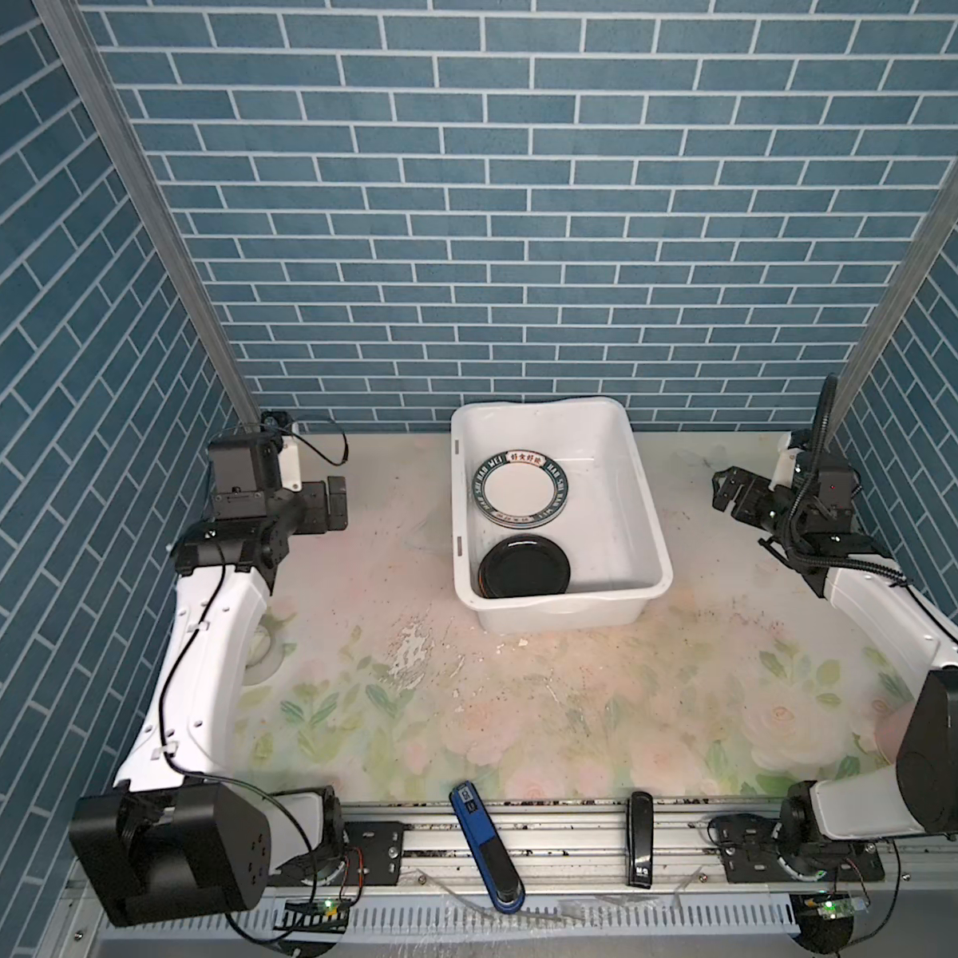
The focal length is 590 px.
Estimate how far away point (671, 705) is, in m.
0.880
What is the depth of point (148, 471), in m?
0.897
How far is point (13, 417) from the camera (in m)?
0.654
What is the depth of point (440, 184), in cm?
87.8
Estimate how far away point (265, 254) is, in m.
0.962
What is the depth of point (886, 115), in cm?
81.1
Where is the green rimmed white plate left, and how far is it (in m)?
(516, 488), 1.117 m
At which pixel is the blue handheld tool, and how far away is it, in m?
(504, 886), 0.680 m
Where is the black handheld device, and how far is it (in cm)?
(640, 809), 75.0 cm
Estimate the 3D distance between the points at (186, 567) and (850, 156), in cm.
100.6
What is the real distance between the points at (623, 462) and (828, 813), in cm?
57.5
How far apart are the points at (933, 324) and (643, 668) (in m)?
0.724
